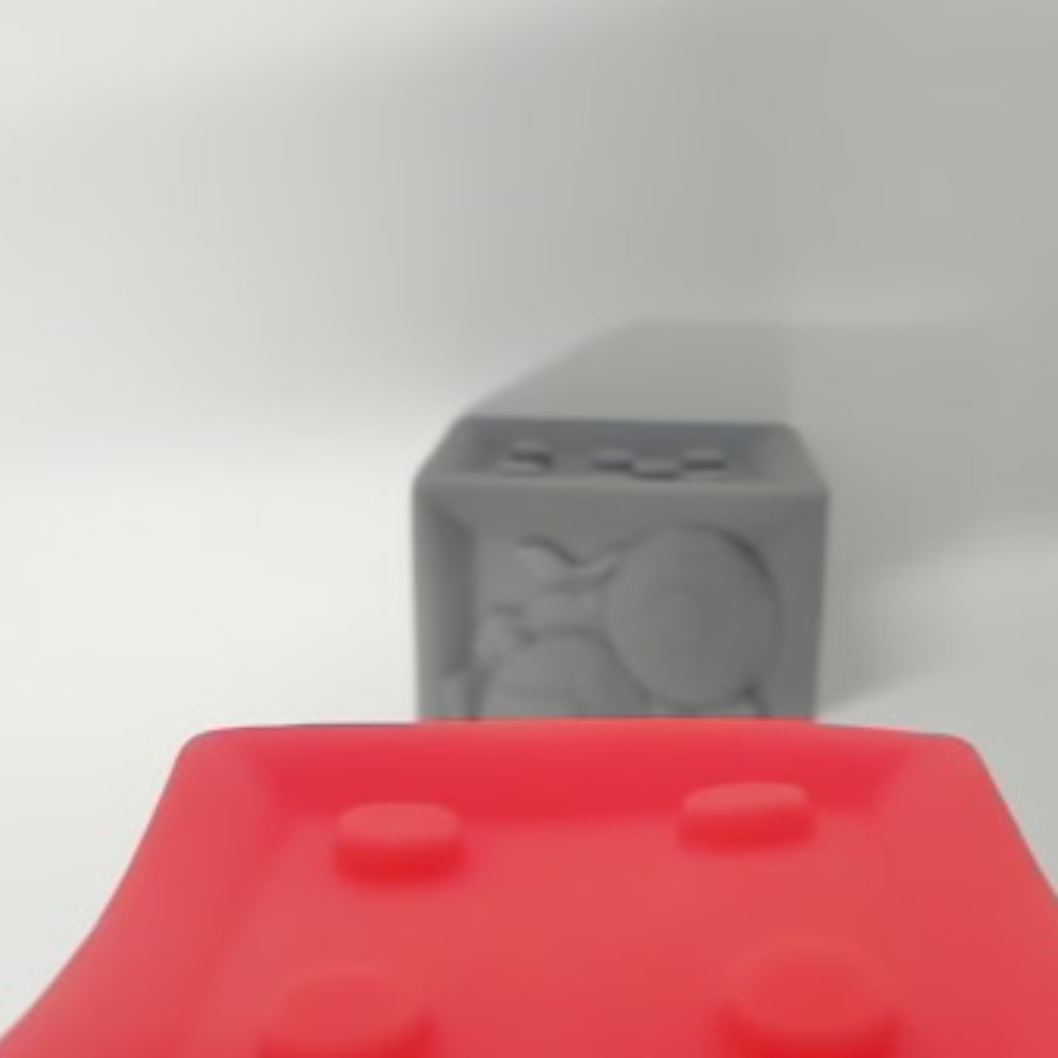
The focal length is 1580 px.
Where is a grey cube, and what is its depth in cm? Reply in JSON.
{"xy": [613, 566], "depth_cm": 20.6}
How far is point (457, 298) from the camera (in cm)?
24.5
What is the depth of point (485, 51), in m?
0.234
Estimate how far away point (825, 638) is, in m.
0.259
